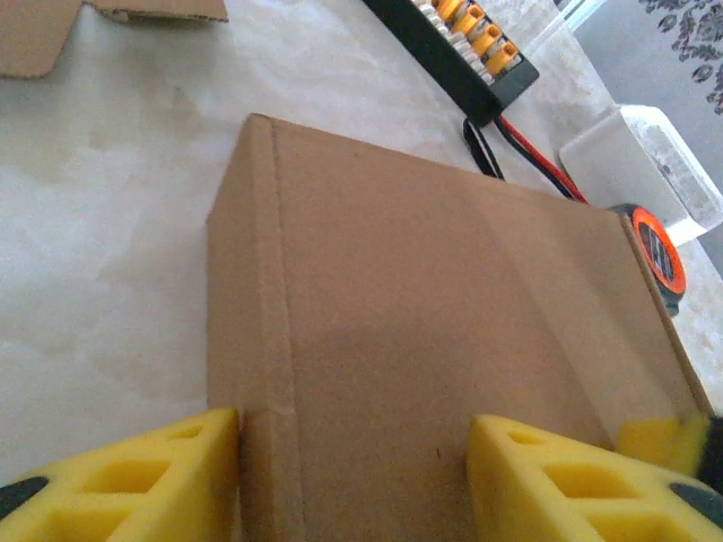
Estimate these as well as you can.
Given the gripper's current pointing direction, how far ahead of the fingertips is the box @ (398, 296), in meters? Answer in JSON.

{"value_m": 0.021}

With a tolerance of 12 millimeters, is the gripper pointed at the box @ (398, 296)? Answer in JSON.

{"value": false}

